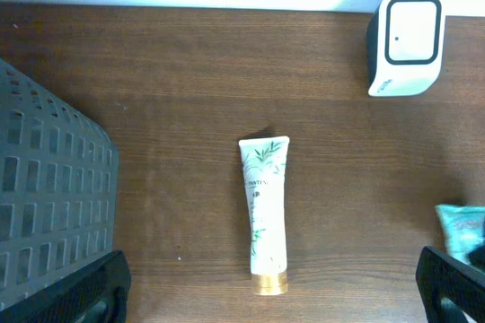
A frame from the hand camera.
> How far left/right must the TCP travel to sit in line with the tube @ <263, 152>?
left: 1.8 centimeters
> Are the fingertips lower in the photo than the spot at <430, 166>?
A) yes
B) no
A
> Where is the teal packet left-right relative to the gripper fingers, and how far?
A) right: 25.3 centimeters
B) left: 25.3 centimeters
A
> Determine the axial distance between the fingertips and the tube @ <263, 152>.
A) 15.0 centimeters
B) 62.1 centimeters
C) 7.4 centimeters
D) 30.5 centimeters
D
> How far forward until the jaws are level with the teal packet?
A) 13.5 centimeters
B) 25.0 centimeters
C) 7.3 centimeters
B
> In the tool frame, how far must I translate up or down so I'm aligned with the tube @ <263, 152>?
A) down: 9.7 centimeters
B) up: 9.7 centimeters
A
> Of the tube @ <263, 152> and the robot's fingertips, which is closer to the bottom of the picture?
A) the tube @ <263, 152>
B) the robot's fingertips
B
